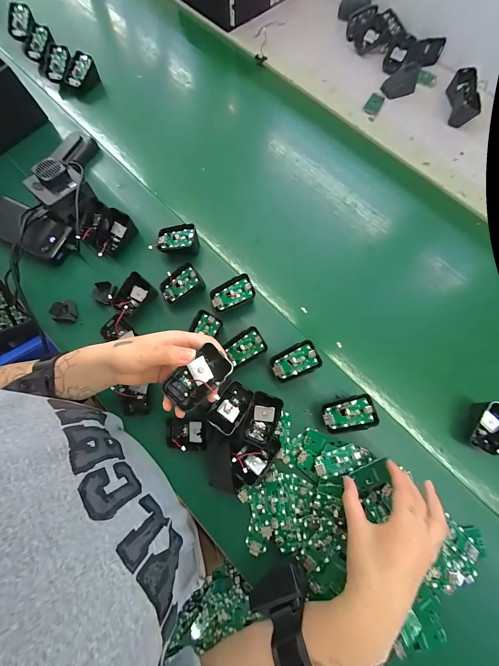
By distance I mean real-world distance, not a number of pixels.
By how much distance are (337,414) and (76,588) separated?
1.007 feet

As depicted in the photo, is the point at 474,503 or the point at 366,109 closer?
the point at 474,503

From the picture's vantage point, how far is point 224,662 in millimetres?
269

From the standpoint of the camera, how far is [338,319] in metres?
1.027

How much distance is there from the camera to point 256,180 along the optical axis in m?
1.164

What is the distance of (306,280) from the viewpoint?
1273 mm

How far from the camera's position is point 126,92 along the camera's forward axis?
951 mm

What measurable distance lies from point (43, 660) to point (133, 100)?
4.622 ft

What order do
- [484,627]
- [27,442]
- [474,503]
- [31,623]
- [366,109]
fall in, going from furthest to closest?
[366,109] → [484,627] → [474,503] → [27,442] → [31,623]

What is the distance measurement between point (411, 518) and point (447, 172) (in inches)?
23.93

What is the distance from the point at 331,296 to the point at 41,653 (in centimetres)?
109.0

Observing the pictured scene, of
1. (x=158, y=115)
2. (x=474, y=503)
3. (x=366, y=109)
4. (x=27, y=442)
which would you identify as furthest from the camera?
(x=158, y=115)

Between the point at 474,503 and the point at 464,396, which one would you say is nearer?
the point at 474,503

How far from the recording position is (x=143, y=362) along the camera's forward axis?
25.7 cm

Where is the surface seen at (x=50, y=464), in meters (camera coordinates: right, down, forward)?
(-0.157, 0.103, 0.197)

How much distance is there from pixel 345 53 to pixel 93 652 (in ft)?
3.304

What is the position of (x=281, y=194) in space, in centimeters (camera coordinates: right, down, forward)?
(15.1, -64.7, 117.1)

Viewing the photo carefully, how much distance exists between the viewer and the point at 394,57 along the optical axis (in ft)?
1.873

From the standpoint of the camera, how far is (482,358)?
0.455 metres

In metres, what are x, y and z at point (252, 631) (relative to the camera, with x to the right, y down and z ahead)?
(0.003, 0.333, 0.279)

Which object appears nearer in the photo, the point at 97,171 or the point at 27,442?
the point at 27,442

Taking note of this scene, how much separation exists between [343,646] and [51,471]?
12.18 inches

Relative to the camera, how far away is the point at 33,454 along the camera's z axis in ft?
0.623
